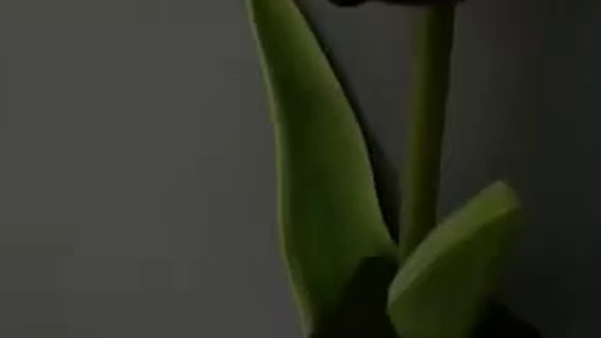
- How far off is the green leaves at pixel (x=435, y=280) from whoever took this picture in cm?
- 8.2 cm
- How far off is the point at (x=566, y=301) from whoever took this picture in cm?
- 9.2 cm
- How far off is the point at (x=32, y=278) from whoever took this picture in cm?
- 20.5 cm
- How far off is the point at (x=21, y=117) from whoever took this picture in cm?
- 18.3 cm
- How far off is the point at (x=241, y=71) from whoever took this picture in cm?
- 12.3 cm
